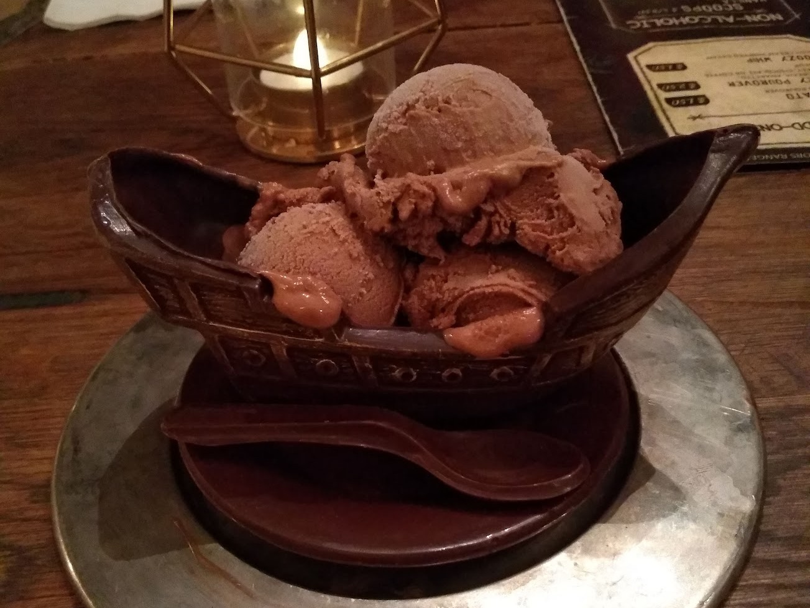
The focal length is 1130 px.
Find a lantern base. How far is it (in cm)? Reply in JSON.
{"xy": [301, 142], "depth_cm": 46.2}
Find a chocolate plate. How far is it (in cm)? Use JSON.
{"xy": [396, 487], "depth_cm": 29.1}
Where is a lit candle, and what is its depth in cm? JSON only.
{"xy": [305, 64], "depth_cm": 44.3}
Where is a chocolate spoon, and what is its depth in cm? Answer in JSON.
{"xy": [404, 439], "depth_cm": 28.2}
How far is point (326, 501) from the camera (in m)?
0.286
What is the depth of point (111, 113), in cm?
50.5
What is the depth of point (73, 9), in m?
0.585
